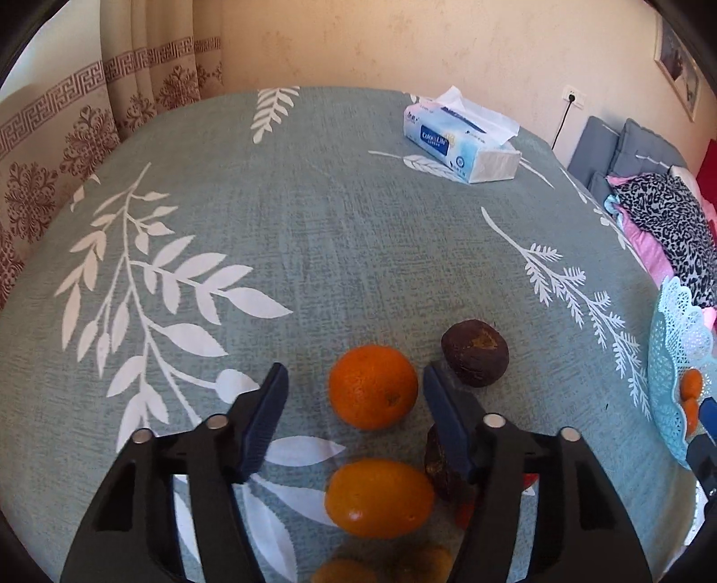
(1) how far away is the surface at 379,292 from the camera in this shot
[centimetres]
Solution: I'd say 16.7 cm.
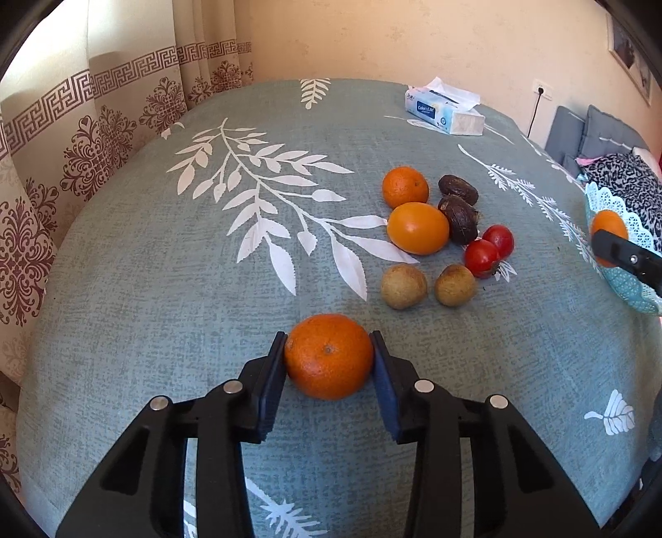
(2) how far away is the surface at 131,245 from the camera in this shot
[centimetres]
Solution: I'd say 16.7 cm.
